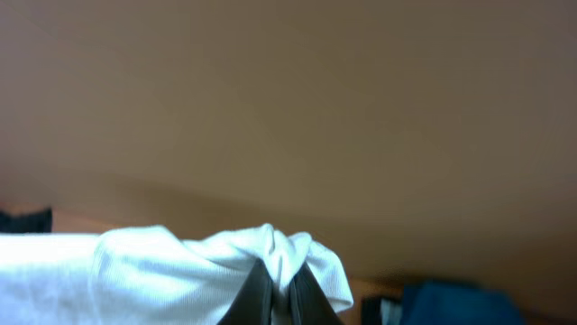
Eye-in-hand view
depth reading for pixel (377, 77): 304 mm
depth to pixel (389, 305): 542 mm
distance camera to pixel (469, 66): 273 mm
